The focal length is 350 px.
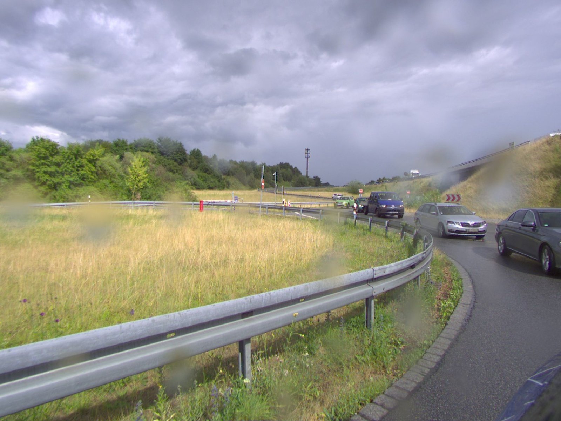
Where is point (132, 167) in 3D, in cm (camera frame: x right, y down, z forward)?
(-2072, -577, 4741)

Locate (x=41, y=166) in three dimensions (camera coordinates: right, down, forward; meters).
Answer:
(-32.45, -5.77, 45.29)

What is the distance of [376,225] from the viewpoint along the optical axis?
16478mm

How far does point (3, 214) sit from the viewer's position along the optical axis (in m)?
24.2

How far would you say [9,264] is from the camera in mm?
10485

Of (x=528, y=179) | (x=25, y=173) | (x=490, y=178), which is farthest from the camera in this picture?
(x=25, y=173)

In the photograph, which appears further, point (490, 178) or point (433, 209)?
point (490, 178)

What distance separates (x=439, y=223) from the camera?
16.1m

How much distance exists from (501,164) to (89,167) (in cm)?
5068

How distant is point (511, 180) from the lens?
1117 inches

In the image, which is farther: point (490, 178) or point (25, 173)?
point (25, 173)

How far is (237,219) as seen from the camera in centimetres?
2368

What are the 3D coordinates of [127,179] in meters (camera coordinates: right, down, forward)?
(-23.05, -4.52, 50.89)

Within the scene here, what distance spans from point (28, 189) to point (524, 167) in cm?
5488

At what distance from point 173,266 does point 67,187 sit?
1823 inches

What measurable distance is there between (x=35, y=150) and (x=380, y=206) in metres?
46.6

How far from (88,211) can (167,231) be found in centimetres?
1558

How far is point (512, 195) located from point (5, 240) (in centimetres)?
3184

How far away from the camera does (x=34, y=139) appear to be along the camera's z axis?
52.1m

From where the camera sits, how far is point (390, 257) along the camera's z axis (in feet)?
32.3

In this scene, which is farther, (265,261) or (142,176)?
(142,176)

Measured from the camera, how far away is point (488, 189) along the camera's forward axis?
2957cm

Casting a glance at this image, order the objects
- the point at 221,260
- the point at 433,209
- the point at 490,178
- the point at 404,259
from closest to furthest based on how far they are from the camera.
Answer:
1. the point at 221,260
2. the point at 404,259
3. the point at 433,209
4. the point at 490,178
